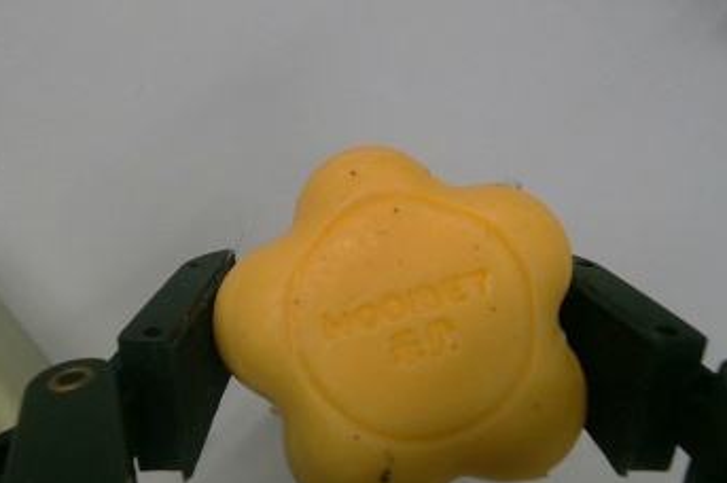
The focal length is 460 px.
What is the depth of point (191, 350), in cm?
7.1
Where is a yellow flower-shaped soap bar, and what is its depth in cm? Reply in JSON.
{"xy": [388, 333], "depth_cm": 6.7}
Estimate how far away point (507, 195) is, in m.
0.07
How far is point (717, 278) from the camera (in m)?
0.16
